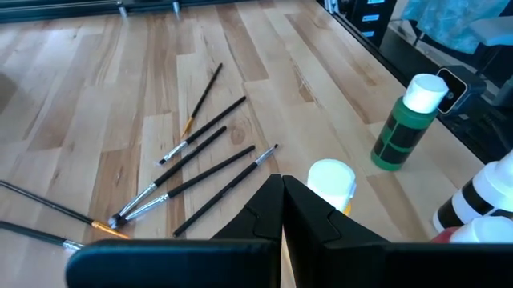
(1) Grasp planning: width of the green bottle near (405, 123)? In cm, please. Just the number.
Solution: 3.3
(2) The green bottle near (405, 123) — how long is it? In cm, please. Just the number.
Solution: 10.1
(3) Tell me which of the cream-capped pot near (330, 183) and the green bottle near (405, 123) sits nearer to the lens.
Solution: cream-capped pot
(4) Distance of the thin brushes near (212, 171) relative to the green bottle near (405, 123)? In cm, please. Just the number.
Solution: 18.6
